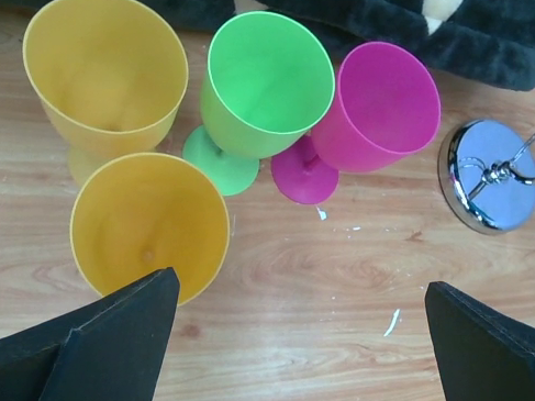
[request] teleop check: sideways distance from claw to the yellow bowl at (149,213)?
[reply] 107 millimetres to the left
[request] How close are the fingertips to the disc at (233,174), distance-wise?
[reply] 288 millimetres
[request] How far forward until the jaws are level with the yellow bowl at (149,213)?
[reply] 117 millimetres
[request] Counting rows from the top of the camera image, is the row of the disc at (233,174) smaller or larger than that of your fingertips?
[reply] smaller
